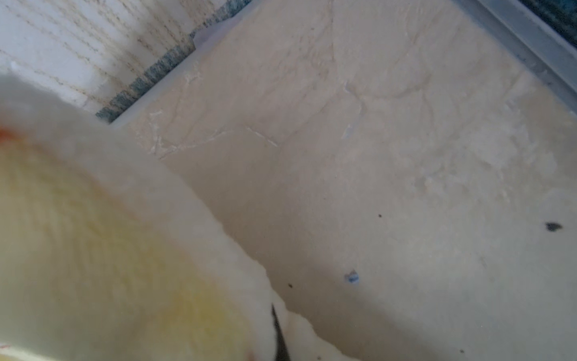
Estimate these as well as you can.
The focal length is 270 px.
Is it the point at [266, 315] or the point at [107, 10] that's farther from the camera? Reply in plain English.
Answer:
The point at [107, 10] is the farther one.
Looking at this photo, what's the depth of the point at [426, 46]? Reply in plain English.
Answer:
Approximately 14.5 cm.
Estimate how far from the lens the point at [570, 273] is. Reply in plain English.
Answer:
12.8 cm.
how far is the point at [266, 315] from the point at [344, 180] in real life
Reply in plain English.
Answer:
I'd say 8.0 cm.
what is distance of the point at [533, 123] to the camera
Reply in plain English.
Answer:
13.5 cm from the camera.
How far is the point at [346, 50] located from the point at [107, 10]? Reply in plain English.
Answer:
13.2 cm or so.
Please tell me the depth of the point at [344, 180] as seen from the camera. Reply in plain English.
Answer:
I'd estimate 14.4 cm.
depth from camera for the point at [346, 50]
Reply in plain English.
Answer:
Close to 15.1 cm.
